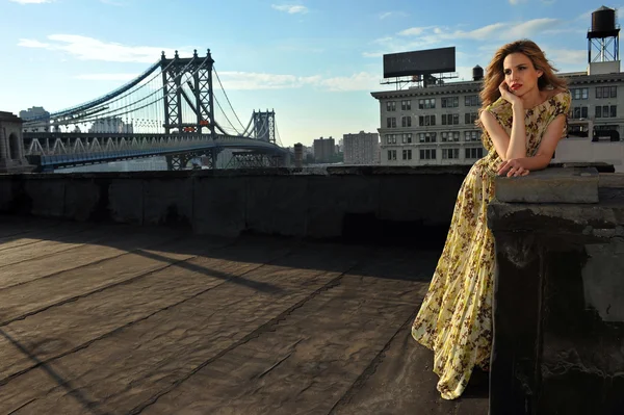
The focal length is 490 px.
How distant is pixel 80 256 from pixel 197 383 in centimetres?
344

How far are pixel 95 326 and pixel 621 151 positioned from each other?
104ft

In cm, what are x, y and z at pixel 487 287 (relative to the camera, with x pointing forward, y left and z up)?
(203, -73, -34)

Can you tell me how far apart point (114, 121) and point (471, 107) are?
49.8 meters

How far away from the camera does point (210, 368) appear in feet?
8.04

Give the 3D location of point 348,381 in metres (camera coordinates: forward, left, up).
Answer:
(2.30, -0.18, -0.82)

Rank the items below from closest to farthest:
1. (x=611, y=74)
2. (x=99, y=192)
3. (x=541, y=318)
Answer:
(x=541, y=318) < (x=99, y=192) < (x=611, y=74)

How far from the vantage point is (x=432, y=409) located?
79.9 inches

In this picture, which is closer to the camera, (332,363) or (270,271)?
(332,363)

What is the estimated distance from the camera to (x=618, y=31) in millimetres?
57969

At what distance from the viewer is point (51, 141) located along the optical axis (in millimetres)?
51156

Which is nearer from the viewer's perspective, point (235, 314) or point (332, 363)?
point (332, 363)

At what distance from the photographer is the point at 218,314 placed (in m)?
3.23

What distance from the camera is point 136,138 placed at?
55188 mm

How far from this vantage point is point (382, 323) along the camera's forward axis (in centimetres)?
301

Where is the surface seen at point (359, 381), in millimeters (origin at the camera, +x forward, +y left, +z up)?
(2303, -225, -824)

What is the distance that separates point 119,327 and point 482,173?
7.62 feet

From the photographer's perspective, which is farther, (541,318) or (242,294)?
(242,294)

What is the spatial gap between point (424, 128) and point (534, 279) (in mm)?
74391

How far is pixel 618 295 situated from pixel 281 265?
330 cm

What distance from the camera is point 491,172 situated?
226 centimetres

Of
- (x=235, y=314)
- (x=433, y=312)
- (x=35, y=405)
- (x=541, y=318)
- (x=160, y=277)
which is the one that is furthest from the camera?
(x=160, y=277)

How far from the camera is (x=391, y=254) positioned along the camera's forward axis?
4.93 metres
